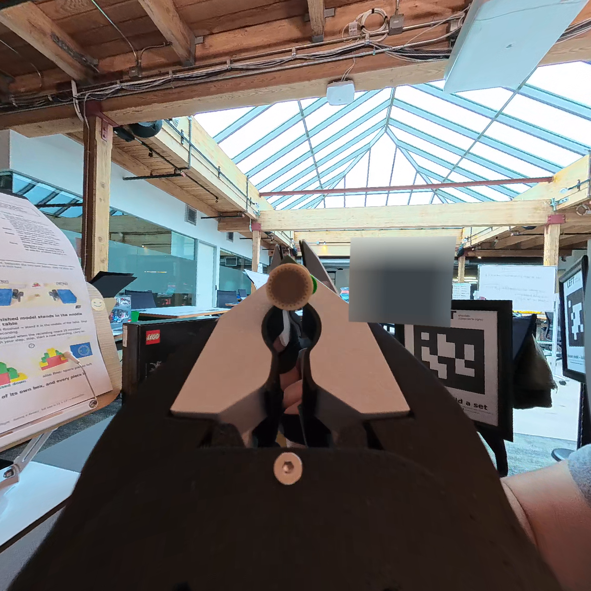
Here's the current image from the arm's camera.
[INFO] pixel (4, 41) range from camera (feet): 8
[INFO] estimated depth of pixel (332, 95) (feet): 7
[INFO] pixel (114, 190) z-depth (feet): 14
[INFO] Euclidean pixel (34, 295)–pixel (332, 95) (feet): 9
[INFO] true distance pixel (561, 393) to pixel (542, 554) (feet): 13
